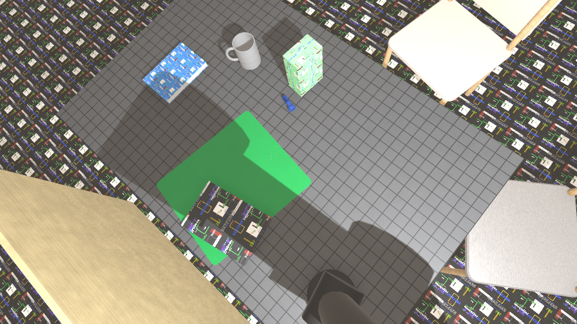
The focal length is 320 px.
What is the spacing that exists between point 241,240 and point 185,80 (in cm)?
60.6

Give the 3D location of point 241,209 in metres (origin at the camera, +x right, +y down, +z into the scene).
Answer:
(-0.150, 0.150, 1.013)

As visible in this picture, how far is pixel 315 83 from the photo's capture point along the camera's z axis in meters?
1.12

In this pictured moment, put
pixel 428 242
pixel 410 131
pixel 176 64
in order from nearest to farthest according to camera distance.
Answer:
pixel 428 242 < pixel 410 131 < pixel 176 64

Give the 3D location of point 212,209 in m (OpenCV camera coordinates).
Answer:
(-0.245, 0.154, 1.023)

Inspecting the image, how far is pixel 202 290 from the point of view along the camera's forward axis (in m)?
1.63

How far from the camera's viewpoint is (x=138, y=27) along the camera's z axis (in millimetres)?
2355

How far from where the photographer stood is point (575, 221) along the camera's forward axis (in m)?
1.28

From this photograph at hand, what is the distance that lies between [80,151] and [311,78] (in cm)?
183.2

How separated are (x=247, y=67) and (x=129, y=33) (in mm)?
1689

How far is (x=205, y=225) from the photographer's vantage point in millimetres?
1012

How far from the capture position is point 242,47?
3.744 ft

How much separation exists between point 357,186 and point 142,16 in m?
2.22

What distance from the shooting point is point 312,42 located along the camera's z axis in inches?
37.50

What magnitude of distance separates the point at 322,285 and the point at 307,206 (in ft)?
1.01

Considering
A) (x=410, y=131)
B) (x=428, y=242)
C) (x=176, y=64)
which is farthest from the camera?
(x=176, y=64)

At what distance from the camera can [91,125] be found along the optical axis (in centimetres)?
117.1

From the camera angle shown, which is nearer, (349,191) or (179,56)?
(349,191)

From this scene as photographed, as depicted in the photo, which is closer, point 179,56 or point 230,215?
point 230,215

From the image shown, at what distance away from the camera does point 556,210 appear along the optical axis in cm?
130.2

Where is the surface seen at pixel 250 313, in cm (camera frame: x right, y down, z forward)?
(-21.1, 83.3, 175.2)

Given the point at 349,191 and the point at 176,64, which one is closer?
the point at 349,191

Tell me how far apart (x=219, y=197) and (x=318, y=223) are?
0.33m
